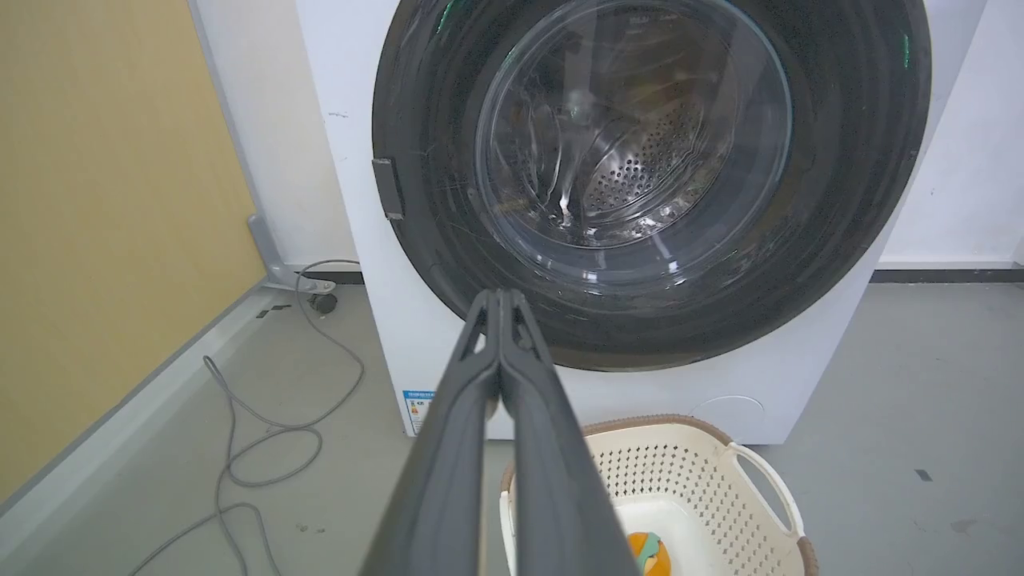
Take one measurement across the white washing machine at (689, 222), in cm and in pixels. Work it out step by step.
Actual size ≈ 54.3 cm
Endpoints: (351, 222), (893, 222)
Apparent size = 893 − 351 = 542 px
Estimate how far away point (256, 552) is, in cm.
54.1
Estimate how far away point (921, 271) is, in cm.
95.3
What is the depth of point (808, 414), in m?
0.670
